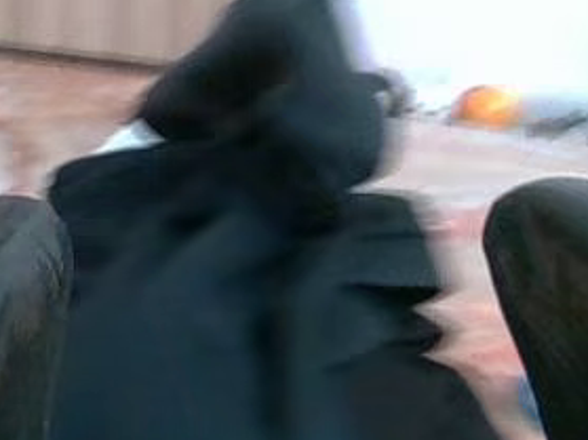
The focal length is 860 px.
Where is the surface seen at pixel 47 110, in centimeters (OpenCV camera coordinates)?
(-24.2, -10.9, 80.8)

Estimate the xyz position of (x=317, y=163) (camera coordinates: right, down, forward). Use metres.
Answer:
(0.008, -0.022, 0.330)

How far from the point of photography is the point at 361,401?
1.002 ft

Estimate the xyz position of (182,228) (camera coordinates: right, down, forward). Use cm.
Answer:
(-4.8, 0.3, 36.0)

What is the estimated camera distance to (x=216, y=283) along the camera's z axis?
0.335m

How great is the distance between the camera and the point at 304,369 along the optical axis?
1.009ft

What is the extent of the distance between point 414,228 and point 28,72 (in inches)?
27.15

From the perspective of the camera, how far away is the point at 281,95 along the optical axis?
32.9 centimetres

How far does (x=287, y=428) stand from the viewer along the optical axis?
275 mm

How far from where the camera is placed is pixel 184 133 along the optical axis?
0.373 meters

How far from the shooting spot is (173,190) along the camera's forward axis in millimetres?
368

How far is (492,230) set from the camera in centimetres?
10.8

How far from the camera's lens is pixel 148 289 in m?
0.328
